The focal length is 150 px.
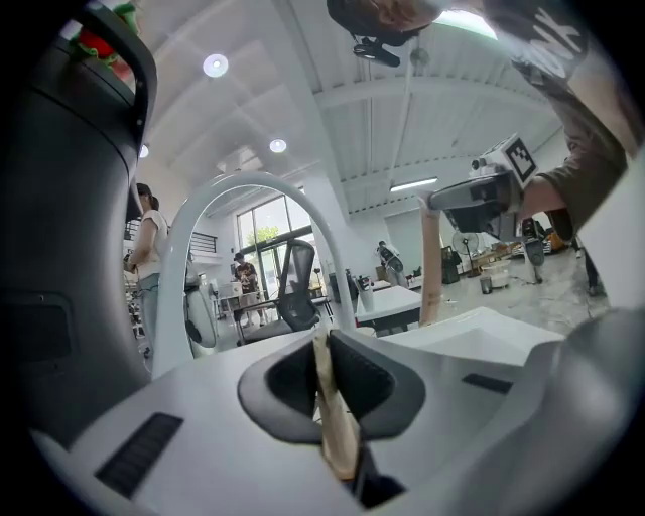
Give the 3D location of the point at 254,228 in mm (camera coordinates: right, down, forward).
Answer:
(-2116, -878, 4351)

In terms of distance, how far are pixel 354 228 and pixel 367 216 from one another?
45.6 cm

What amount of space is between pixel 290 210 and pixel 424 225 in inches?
168.43

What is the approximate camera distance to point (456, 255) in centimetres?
287.7

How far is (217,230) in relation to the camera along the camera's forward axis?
4.363m

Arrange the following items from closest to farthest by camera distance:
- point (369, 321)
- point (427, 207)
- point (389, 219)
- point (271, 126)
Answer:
point (427, 207), point (369, 321), point (271, 126), point (389, 219)

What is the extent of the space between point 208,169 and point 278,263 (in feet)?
11.161

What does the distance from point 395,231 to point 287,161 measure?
10.896 ft

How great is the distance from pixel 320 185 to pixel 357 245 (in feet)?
6.269

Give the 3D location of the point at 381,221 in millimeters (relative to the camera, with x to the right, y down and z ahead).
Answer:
(1421, -890, 3582)

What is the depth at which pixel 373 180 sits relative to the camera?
255.2cm

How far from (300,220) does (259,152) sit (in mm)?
2052

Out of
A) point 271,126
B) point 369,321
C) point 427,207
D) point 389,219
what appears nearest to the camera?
point 427,207

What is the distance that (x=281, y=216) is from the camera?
165.69 inches

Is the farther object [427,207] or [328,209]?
[328,209]

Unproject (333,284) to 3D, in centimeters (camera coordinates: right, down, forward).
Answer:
(20.8, 64.0, 346.5)

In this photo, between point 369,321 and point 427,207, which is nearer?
point 427,207

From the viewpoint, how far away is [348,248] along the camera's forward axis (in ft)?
12.063

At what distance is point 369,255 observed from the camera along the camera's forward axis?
3.567m

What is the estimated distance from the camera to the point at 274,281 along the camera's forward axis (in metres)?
4.130

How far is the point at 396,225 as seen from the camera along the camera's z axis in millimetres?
3510

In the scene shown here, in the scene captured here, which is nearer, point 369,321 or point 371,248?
point 369,321

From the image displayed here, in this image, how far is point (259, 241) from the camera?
4279mm
